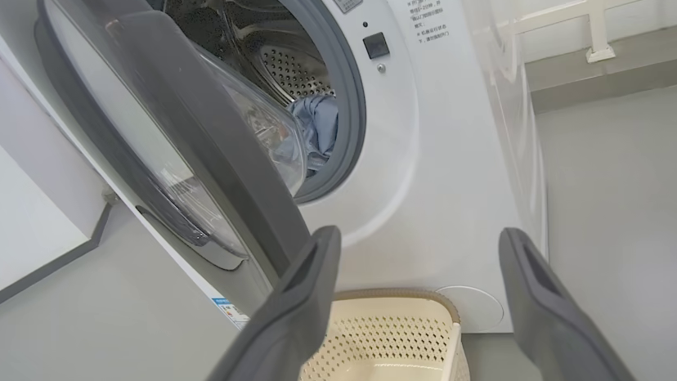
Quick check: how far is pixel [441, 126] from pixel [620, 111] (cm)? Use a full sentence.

The vector from pixel [441, 126] to pixel [620, 111] has a length of 85.8 centimeters.

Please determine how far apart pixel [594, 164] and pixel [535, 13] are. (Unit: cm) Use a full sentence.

Between pixel [594, 164] and pixel [535, 13], the distance is 57.3 centimeters.

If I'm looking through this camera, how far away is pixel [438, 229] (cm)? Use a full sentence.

The camera sees pixel [438, 229] at a depth of 49.7 centimeters.

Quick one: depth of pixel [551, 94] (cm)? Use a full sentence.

The z-distance from the camera to pixel [551, 94] is 110.4 centimeters.

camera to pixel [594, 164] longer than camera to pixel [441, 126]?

yep

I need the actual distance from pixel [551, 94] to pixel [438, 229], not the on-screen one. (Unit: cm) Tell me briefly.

Straight-line distance, pixel [551, 94] to pixel [438, 229]: 85.1 centimeters.

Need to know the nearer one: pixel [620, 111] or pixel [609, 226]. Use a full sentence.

Of pixel [620, 111] and pixel [609, 226], nearest the camera position is pixel [609, 226].

